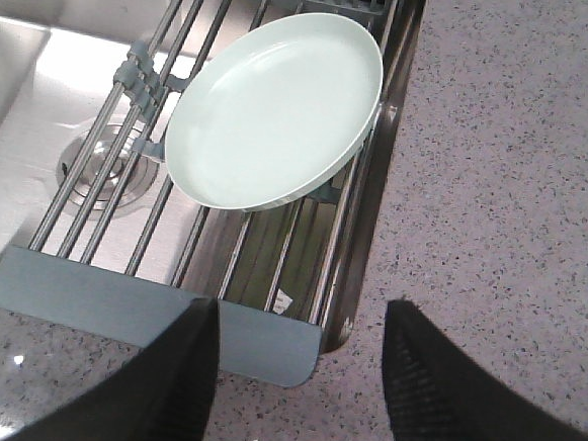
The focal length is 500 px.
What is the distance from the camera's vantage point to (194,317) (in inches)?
4.04

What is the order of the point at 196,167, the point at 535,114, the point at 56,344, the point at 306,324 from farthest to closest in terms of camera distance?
the point at 196,167, the point at 535,114, the point at 56,344, the point at 306,324

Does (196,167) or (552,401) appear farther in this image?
(196,167)

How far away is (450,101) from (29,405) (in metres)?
0.324

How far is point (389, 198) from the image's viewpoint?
315 mm

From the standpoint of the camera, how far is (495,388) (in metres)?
0.079

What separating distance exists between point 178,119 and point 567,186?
0.285 m

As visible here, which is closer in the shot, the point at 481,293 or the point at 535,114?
the point at 481,293

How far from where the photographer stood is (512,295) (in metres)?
0.284

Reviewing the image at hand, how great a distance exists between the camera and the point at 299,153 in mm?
379

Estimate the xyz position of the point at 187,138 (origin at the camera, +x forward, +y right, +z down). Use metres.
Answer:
(0.402, -0.085, -0.066)

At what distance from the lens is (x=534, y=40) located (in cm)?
37.0

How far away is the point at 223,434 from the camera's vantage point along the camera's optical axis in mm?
263

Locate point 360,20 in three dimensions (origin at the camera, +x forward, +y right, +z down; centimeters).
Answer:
(45.8, 6.2, -18.6)

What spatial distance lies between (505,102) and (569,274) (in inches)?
5.03

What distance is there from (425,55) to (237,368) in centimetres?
26.1

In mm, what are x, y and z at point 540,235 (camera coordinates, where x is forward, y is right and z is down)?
(301, 150, 9)

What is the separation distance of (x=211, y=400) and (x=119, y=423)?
4.8cm

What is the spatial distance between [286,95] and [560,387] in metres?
0.285

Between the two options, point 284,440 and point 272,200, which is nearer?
point 284,440

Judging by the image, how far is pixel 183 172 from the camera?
38.0cm

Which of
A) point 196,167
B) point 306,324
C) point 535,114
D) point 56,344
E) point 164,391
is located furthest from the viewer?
point 196,167

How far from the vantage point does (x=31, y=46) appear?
58.6 cm
